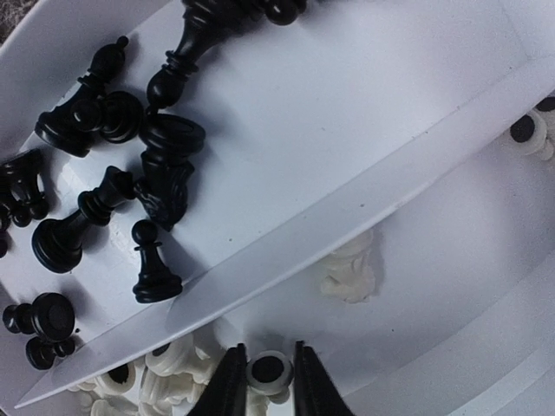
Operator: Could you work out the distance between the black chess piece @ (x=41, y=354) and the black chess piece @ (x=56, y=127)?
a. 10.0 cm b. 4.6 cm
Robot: a.
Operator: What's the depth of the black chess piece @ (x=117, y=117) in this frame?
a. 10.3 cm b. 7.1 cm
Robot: b.
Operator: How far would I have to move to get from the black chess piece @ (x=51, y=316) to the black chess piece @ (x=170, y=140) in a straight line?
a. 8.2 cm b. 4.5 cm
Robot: a.
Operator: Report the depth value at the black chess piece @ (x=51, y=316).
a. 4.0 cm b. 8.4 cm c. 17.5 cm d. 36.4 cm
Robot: b.
